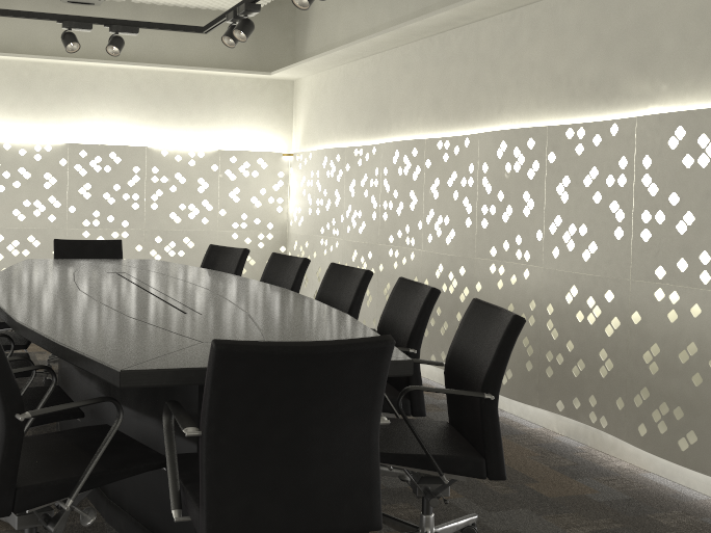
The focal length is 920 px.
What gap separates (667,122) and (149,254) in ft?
15.0

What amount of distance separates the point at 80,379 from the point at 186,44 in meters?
4.59

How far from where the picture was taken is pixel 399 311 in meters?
3.46

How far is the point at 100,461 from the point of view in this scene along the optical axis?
2274 millimetres

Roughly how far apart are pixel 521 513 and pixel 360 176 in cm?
340

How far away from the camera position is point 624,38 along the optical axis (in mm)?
3901

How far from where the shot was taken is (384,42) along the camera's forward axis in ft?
18.6

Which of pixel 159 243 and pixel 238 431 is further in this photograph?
pixel 159 243

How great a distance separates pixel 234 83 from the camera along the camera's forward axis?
7.45m

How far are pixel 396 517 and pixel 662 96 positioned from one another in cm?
199

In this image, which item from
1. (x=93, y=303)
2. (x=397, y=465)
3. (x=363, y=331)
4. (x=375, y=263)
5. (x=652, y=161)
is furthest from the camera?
(x=375, y=263)

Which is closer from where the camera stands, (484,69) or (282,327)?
(282,327)

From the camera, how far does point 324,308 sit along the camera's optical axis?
333cm

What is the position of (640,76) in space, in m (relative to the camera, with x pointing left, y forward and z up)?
(-1.16, 3.81, 0.78)

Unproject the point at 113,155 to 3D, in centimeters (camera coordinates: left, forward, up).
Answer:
(190, 712, 87)

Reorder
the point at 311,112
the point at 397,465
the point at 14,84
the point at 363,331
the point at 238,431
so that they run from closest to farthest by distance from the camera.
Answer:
the point at 238,431, the point at 397,465, the point at 363,331, the point at 14,84, the point at 311,112

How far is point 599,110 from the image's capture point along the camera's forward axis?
160 inches

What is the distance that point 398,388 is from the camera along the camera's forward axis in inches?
133

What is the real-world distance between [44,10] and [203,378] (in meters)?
5.57

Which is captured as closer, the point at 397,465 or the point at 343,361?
the point at 343,361

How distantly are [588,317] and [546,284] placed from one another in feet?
0.85

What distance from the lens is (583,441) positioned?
4.19 meters

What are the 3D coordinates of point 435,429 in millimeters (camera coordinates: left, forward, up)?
(-231, 2763, -478)
